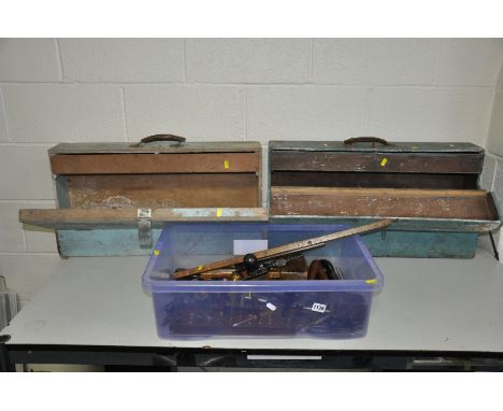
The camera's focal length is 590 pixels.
Could you tell me whether the metal latch at 144,227 would fit into a gap 0.067 ft wide? Return a boolean.
False

The length of the tool box lid at 376,146 is what?
~2.2 ft

Of the metal latch at 144,227 and the clear plastic storage box at 259,294, which sits deeper in the scene?
The metal latch

How long is the blue painted tool box at 146,193?
~2.5 ft

Determine the length of the long wooden stick at 284,250.
~2.0 ft

What does the clear plastic storage box at 259,294 measure lengthwise?
~1.9 ft

How long is the wooden slat at 131,216, measured along its longest visible side?
~2.4 ft

